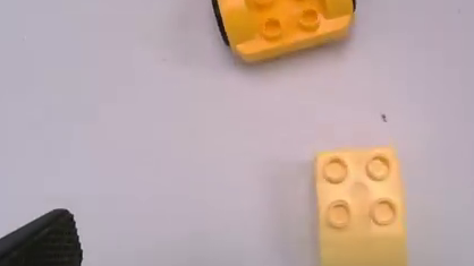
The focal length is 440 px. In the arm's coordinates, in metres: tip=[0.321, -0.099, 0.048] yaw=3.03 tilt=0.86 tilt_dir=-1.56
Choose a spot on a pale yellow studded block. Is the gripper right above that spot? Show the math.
Pale yellow studded block: at (362, 212)
Spot straight below the gripper: (319, 241)
Gap right in the image ≈ 0.016 m
Gap up in the image ≈ 0.010 m
Image right, in the arm's axes = (cos(yaw), sin(yaw)) = (cos(3.03), sin(3.03)) = (-0.994, 0.111)
Image up, in the arm's axes = (-sin(yaw), cos(yaw)) = (-0.111, -0.994)
Move = gap right · image right + gap up · image up = 0.016 · (-0.994, 0.111) + 0.010 · (-0.111, -0.994) = (-0.017, -0.008) m
Goal = tip + move = (0.321, -0.099) + (-0.017, -0.008) = (0.304, -0.107) m
Distance to move = √((-0.017)² + (-0.008)²) = 0.019 m
Lined up (within 0.02 m)? 0.019 < 0.02, so yes
